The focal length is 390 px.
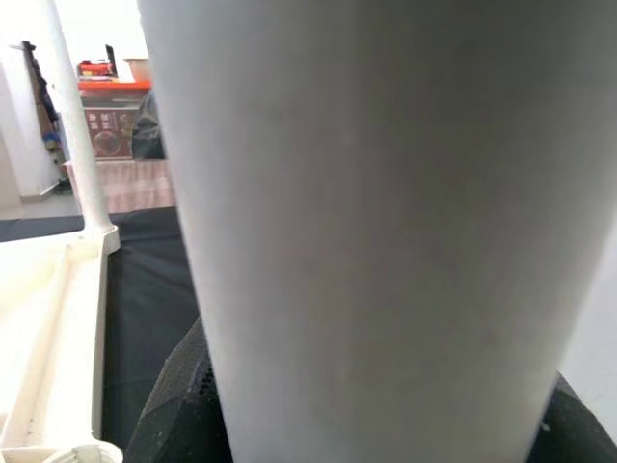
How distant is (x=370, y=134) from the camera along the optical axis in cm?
4.2

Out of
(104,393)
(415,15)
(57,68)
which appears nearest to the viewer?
(415,15)

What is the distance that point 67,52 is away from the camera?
627 millimetres

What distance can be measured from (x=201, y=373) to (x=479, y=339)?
1.78 inches

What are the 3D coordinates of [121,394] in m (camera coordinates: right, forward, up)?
(-0.173, 0.362, -0.157)

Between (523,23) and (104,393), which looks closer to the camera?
(523,23)

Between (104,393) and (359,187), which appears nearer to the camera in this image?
(359,187)

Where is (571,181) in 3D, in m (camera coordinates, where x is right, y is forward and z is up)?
(0.031, 0.046, 0.005)

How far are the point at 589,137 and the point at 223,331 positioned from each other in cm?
5.4

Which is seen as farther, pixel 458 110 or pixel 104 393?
pixel 104 393

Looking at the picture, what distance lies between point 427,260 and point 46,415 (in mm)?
401

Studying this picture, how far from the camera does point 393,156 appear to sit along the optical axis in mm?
43

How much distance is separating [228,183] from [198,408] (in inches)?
1.54

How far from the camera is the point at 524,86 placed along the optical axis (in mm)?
41

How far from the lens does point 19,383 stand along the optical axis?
0.352 metres

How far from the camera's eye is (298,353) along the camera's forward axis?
5.4cm

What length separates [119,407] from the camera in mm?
346

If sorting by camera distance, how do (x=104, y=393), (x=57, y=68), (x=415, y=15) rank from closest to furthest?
(x=415, y=15) → (x=104, y=393) → (x=57, y=68)

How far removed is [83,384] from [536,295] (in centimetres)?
42.3

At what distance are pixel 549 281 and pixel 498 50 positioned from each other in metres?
0.031

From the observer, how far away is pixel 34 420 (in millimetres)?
329

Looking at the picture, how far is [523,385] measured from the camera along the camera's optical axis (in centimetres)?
5.8

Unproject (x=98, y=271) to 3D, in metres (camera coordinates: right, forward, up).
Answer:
(-0.301, 0.560, -0.065)
